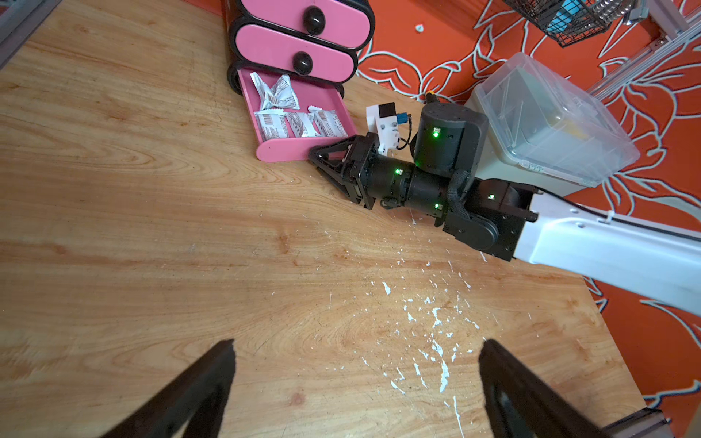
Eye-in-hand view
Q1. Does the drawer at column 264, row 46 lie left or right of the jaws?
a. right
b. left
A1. b. left

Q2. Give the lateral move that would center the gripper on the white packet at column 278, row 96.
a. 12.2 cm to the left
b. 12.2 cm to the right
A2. a. 12.2 cm to the left

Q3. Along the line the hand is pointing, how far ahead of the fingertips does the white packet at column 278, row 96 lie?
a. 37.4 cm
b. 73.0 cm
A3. a. 37.4 cm

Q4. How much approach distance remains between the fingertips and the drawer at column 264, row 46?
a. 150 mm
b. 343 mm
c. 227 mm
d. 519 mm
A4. b. 343 mm

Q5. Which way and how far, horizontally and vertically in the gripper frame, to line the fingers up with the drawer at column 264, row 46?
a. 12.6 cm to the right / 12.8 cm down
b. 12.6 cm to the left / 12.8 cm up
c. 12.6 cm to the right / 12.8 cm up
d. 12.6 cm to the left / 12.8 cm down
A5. b. 12.6 cm to the left / 12.8 cm up

